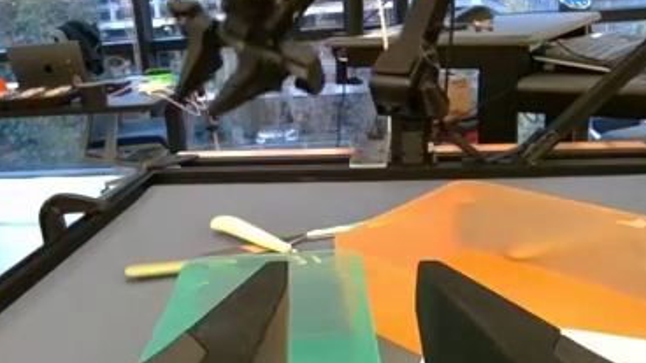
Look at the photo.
How far from the camera would you say the point at x=7, y=72 is in inches? Digits only.
103

How much distance separates the camera from the point at x=613, y=213 in inches? Digits only.
18

How far is the point at x=587, y=260 from where the picture was taken in inches? Digits only.
19

